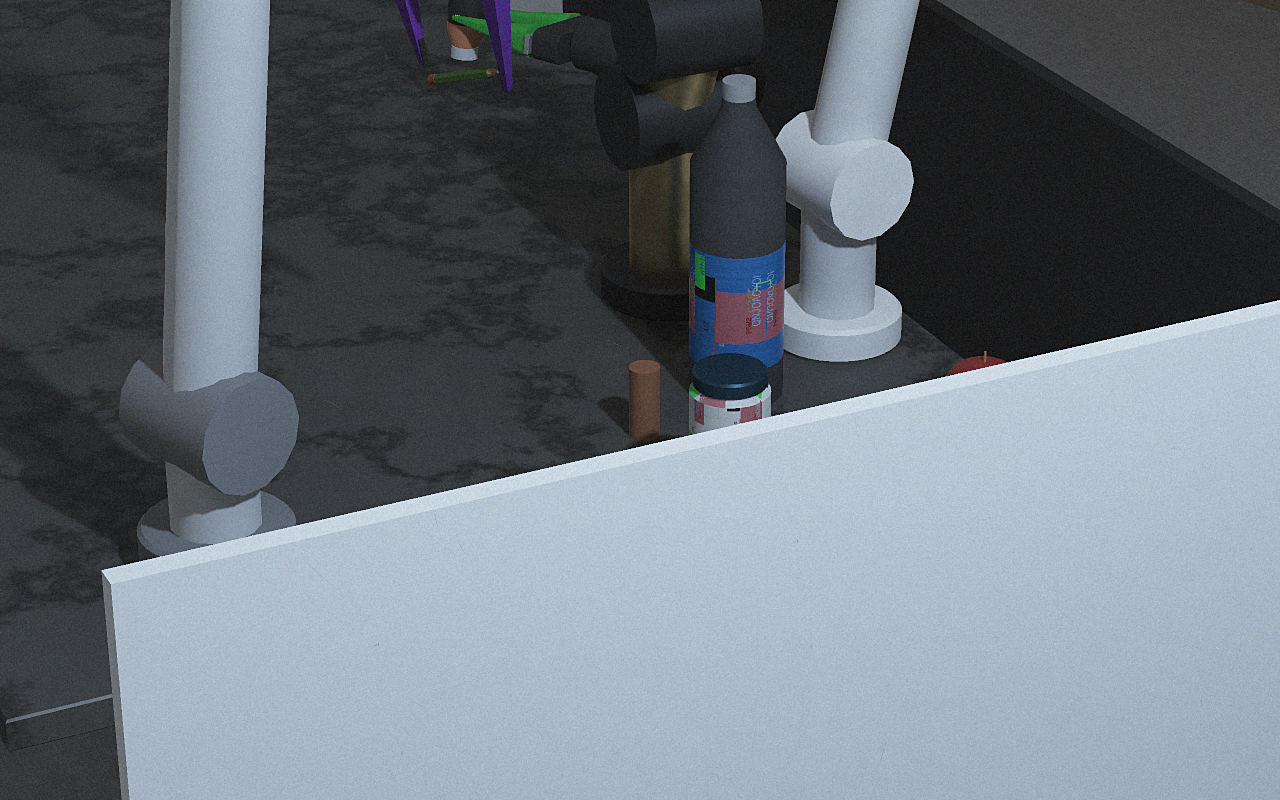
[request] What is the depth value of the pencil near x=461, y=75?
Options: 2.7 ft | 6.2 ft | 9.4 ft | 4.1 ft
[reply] 9.4 ft
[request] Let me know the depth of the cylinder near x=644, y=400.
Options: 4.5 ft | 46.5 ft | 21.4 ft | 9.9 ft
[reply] 9.9 ft
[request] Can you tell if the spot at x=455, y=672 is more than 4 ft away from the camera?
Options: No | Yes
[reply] Yes
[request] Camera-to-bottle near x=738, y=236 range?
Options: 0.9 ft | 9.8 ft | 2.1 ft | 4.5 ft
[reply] 9.8 ft
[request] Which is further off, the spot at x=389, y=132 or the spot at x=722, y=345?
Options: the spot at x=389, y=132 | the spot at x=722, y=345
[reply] the spot at x=389, y=132
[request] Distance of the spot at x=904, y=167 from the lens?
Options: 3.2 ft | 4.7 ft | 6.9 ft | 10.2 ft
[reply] 10.2 ft
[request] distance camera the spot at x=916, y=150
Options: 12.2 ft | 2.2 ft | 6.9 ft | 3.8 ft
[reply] 12.2 ft
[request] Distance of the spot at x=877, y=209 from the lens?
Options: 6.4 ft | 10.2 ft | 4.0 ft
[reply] 10.2 ft
